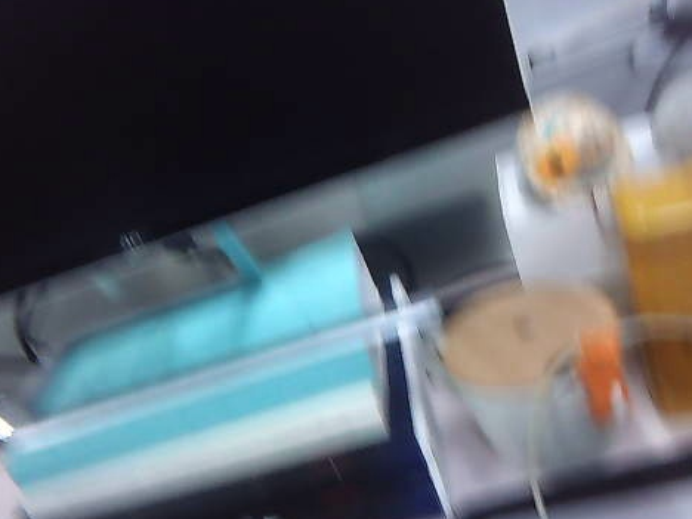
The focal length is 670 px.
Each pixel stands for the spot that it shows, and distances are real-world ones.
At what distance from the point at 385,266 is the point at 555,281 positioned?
7.26 inches

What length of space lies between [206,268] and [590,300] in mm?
316

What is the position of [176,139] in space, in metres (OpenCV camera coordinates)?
(-0.108, -0.076, 0.426)

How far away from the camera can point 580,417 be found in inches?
14.58

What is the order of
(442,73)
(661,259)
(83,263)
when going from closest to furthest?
(661,259), (442,73), (83,263)

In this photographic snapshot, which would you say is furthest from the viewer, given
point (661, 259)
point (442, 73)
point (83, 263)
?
point (83, 263)

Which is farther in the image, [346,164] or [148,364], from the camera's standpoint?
[148,364]

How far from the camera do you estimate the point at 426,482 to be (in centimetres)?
40.0

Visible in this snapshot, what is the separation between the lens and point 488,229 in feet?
2.01

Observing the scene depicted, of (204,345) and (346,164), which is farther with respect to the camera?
(204,345)

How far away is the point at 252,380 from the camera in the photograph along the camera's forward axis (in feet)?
1.38

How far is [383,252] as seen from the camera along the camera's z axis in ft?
1.99

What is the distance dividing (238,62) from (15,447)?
0.959ft

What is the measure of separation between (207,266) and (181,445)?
7.15 inches

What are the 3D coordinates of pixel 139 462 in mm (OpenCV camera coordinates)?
(-135, 133, 438)

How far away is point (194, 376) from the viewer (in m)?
0.45

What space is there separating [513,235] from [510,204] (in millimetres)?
23

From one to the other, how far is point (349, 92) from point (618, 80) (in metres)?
0.30

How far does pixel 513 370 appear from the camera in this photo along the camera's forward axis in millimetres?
378

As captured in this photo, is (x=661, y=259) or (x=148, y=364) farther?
(x=148, y=364)

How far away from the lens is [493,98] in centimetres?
42.5

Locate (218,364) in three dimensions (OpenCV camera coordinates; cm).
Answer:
(-8.7, 7.2, 45.6)

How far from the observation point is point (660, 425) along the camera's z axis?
0.41 meters
